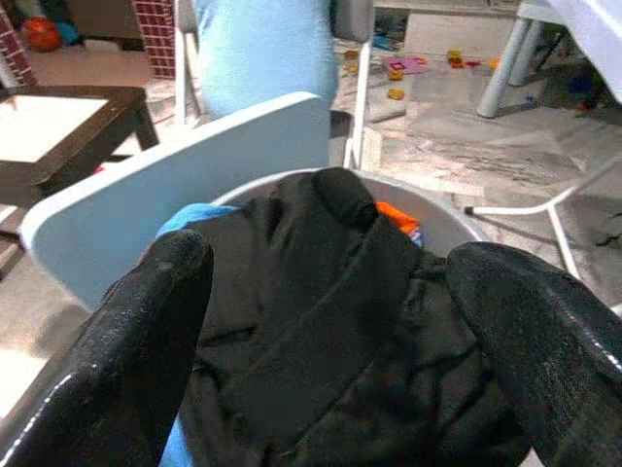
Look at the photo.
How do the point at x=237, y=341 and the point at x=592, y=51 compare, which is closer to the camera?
point at x=237, y=341

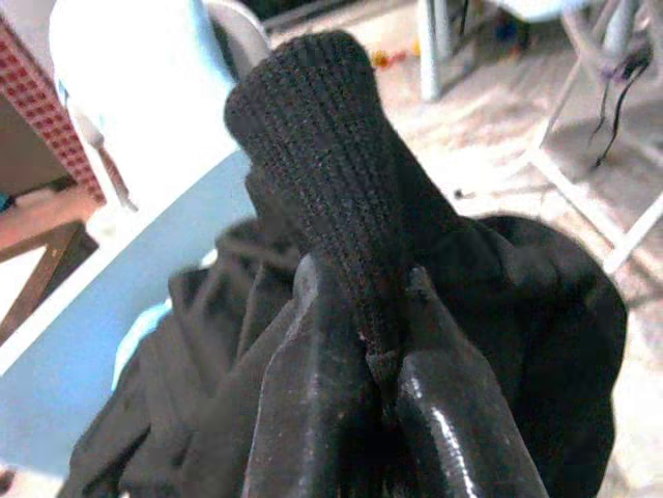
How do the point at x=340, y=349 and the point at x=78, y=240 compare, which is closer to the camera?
point at x=340, y=349

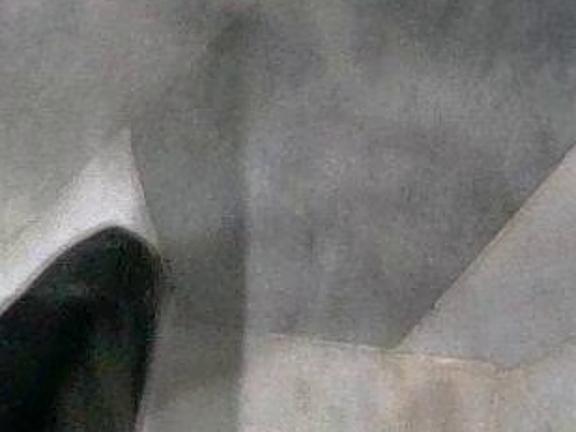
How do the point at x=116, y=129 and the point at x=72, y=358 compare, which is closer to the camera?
point at x=72, y=358

